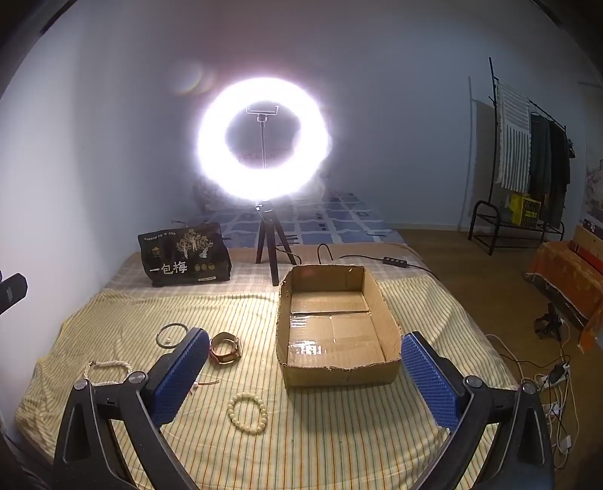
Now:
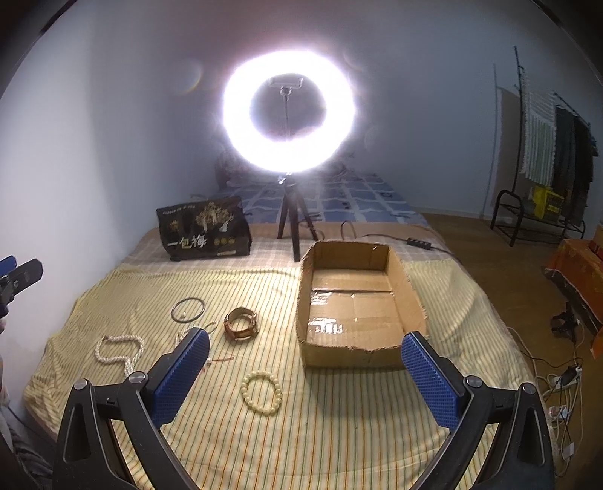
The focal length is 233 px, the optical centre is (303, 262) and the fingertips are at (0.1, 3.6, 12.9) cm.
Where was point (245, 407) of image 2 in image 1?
[233, 427]
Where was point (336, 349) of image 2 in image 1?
[316, 370]
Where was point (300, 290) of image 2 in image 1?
[279, 313]
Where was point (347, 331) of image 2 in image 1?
[326, 352]
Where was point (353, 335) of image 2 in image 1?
[332, 355]
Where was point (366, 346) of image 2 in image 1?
[345, 365]
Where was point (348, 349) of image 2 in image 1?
[327, 370]
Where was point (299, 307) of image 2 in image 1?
[279, 330]
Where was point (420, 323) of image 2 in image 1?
[396, 341]
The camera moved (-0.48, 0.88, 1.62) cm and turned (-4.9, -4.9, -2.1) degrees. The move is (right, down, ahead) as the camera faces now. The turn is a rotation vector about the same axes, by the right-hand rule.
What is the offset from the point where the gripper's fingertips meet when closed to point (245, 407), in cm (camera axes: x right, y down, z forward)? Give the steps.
Match in image 1: (233, 427)
Lens distortion: too large to triangulate
Depth by eye: about 24.7 cm
Right of the camera: about -7.4 cm
Down from the camera: about 18.4 cm
Offset = (right, down, depth) - fingertips = (-7.4, 18.4, 24.7) - (0.1, 3.6, 12.9) = (-7.5, 14.8, 11.8) cm
If I closed now, would that point be between the fingertips? no
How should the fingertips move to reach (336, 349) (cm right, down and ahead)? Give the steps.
Match in image 1: (316, 370)
Lens distortion: small
Corrected for the turn = (316, 370) rotated by (4.9, 4.9, 2.1) degrees = (332, 348)
Shift in x = 332 - 336 = -4 px, too small to triangulate
Depth by eye: about 25.3 cm
Right of the camera: about 3.8 cm
Down from the camera: about 10.1 cm
Offset = (right, down, depth) - fingertips = (3.8, 10.1, 25.3) - (0.1, 3.6, 12.9) = (3.7, 6.5, 12.4) cm
If I closed now, would that point be between the fingertips? no
